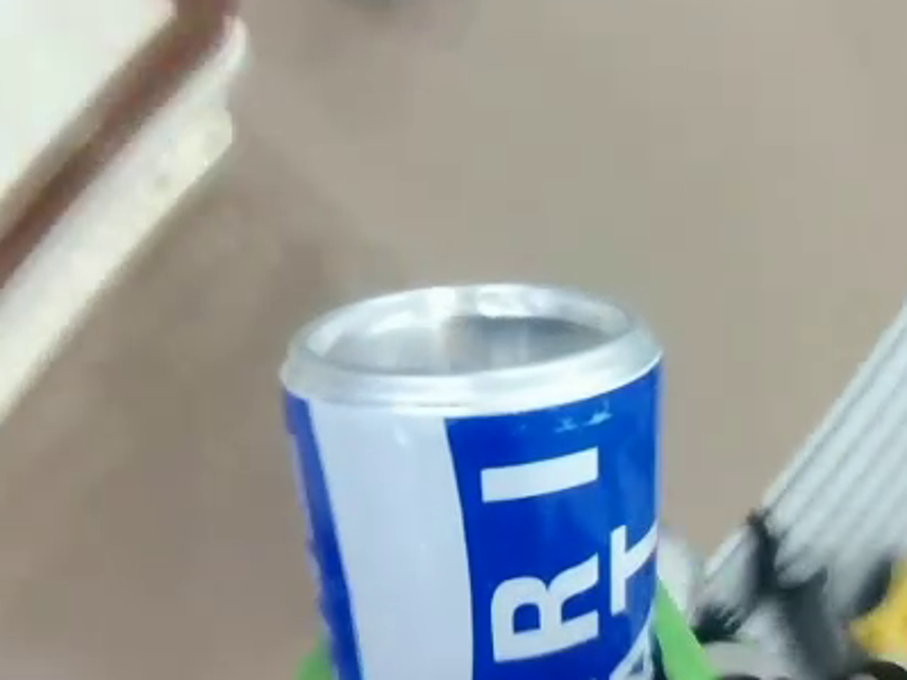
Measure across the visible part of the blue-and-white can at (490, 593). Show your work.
True size ≈ 4.4 cm
Edges: (321, 593), (653, 593)
Size in the image = 653 - 321 = 332 px
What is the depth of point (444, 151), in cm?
39.1
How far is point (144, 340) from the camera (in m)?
0.364
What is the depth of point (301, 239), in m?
0.379
